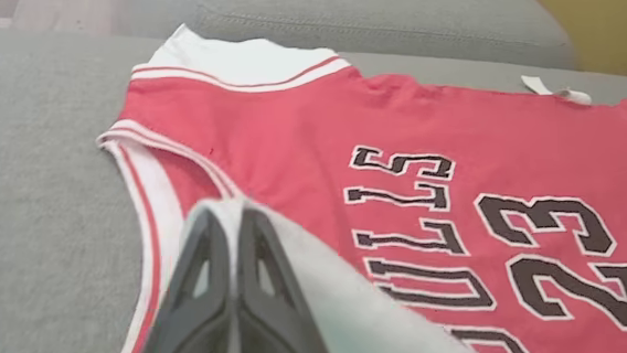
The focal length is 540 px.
**Question:** Pixel (70, 66) vs pixel (512, 254), which is nearer the lens?
**Answer:** pixel (512, 254)

**Question:** Please report the distance between the lens and pixel (590, 261).
**Answer:** 31.5 centimetres

**Question:** From this vantage point, how far off is pixel (625, 281)?
**Answer:** 30.9 centimetres

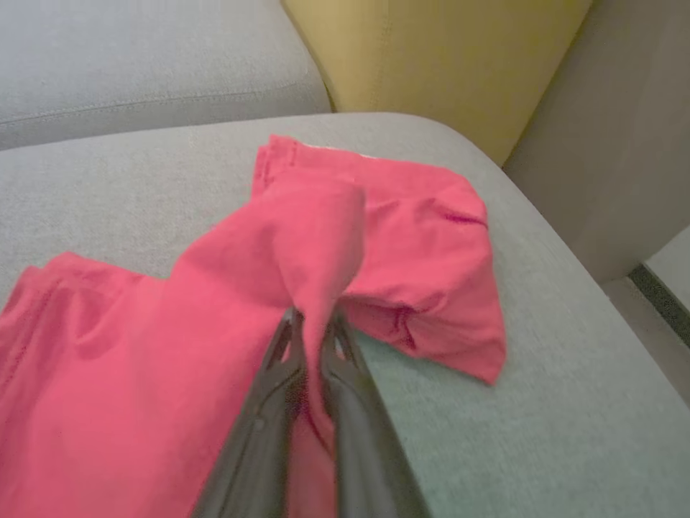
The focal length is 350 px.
**Question:** Pixel (403, 337) vs pixel (416, 208), which is nearer the lens?
**Answer:** pixel (403, 337)

**Question:** Please report the distance between the lens and pixel (374, 50).
**Answer:** 47.0 centimetres

**Question:** From this vantage point, how far off is pixel (568, 183)?
**Answer:** 58.6 centimetres

